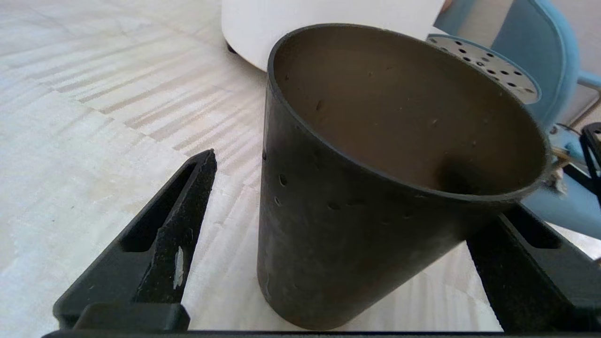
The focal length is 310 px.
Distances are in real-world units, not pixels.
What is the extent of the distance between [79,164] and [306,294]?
0.17 m

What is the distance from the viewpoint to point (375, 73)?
152 millimetres

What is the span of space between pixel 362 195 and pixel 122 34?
36.4 cm

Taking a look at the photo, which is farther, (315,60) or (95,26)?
(95,26)

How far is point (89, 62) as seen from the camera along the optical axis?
0.925 ft

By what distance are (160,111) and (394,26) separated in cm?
19.6

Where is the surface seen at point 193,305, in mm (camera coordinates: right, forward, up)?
(-53, 149, -66)

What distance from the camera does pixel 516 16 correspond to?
2.585 ft

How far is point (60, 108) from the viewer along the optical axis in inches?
9.06

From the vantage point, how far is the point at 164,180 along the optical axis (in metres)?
0.20

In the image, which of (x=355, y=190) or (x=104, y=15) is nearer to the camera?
(x=355, y=190)

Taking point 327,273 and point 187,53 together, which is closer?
point 327,273

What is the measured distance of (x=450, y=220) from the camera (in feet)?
0.29

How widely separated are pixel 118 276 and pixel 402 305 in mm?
144

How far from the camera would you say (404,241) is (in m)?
0.10

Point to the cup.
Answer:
[352, 211]

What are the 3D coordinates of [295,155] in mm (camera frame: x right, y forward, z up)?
(-2, 93, 5)

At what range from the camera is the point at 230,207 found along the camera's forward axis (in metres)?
0.20
